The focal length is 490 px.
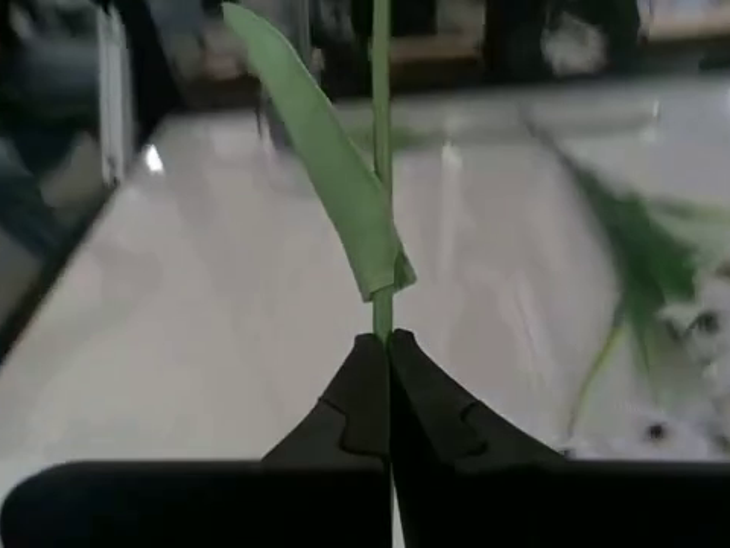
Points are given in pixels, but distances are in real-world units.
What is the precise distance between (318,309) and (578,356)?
0.481ft

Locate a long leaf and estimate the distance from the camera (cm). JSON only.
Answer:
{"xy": [330, 160], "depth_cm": 11.6}

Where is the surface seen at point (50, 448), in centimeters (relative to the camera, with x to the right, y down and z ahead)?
(-16.3, 9.0, 24.4)

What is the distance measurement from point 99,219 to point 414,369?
38.4 cm

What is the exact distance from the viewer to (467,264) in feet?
1.045

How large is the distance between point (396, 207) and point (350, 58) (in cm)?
18.8

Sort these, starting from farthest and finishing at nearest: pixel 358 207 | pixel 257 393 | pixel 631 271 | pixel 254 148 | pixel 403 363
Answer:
pixel 254 148, pixel 631 271, pixel 257 393, pixel 358 207, pixel 403 363

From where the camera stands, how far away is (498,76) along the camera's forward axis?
1.580 feet

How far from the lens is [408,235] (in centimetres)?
34.4

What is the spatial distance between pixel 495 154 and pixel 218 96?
296 millimetres

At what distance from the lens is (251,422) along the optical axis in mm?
247

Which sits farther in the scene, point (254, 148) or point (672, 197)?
point (254, 148)

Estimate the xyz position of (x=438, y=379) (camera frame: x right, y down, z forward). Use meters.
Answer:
(0.012, 0.018, 0.083)

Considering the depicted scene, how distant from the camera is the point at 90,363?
0.283 metres

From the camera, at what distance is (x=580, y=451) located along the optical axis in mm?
224

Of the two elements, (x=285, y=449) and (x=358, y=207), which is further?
(x=358, y=207)

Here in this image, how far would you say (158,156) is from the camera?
1.513 feet

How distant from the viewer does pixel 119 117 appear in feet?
1.436
